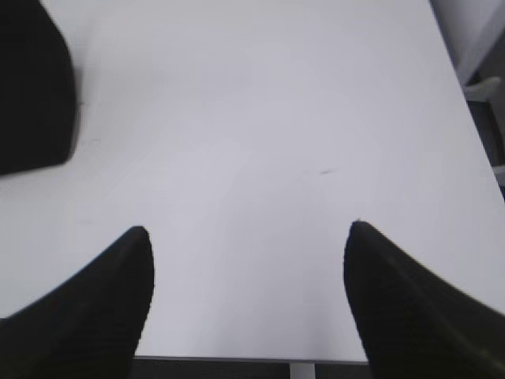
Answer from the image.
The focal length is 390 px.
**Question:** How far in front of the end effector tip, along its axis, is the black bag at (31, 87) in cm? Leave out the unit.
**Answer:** 23.7

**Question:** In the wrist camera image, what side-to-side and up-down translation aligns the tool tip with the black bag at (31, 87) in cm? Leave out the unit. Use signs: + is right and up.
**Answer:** [-18.0, 0.4]

